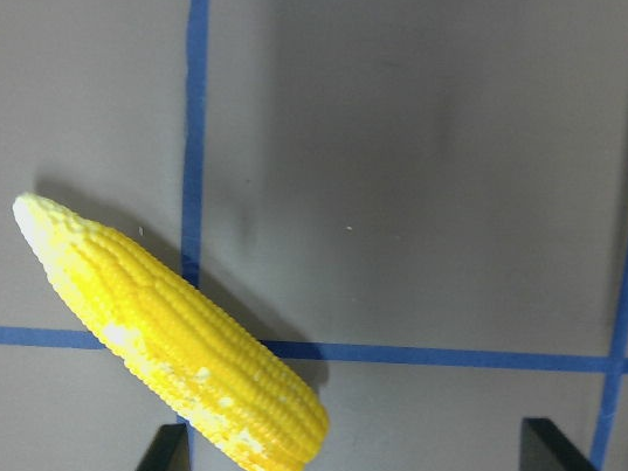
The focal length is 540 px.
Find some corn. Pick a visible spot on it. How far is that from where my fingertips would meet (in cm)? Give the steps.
Where the fingertips would meet: pixel (350, 432), depth: about 16.0 cm
Corn: pixel (171, 334), depth: about 25.0 cm
Ahead = object depth - fingertip depth = 25.0 - 16.0 = 9.0 cm
Right of the fingertips: about -7.6 cm
Down from the fingertips: about -1.3 cm
Total distance = sqrt(ahead^2 + right^2 + down^2) = sqrt(9.0^2 + (-7.6)^2 + (-1.3)^2) = 11.9 cm
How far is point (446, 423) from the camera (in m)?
0.32
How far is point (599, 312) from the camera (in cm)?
30.8
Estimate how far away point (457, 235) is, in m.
0.29
